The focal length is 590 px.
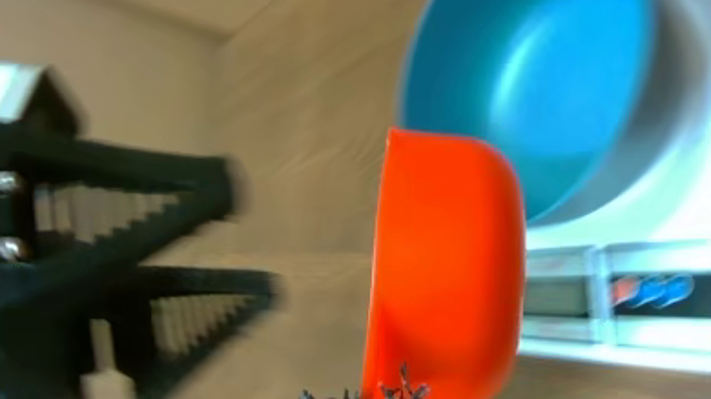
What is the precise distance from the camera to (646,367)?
31.1 cm

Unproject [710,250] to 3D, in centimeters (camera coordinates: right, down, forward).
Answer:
(16.9, 2.4, 27.2)

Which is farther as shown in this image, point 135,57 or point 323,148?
point 135,57

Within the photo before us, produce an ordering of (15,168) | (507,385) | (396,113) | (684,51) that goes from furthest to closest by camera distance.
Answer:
(396,113), (507,385), (684,51), (15,168)

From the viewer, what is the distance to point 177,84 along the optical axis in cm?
97.7

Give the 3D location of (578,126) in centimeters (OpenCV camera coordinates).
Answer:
(12.4, -4.0, 32.5)

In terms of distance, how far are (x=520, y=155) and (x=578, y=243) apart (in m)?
0.063

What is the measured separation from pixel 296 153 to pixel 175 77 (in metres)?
0.362

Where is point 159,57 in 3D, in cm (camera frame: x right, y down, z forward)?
(-31.0, -22.5, 95.7)

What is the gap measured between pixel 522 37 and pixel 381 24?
26.1 cm

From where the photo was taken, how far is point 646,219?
0.982 ft

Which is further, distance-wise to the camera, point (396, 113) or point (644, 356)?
point (396, 113)

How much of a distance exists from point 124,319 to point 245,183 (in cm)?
60.6

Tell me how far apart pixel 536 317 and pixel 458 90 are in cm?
14.9

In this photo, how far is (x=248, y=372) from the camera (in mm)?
747

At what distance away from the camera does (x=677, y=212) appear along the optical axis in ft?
0.938

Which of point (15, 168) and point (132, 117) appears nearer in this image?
point (15, 168)

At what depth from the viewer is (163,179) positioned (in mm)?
171

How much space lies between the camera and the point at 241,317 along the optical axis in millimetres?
255

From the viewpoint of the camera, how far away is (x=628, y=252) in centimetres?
30.8

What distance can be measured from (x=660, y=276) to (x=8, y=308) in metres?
0.280

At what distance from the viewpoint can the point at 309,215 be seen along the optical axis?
0.672 metres

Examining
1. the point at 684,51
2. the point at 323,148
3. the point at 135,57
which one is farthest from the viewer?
the point at 135,57
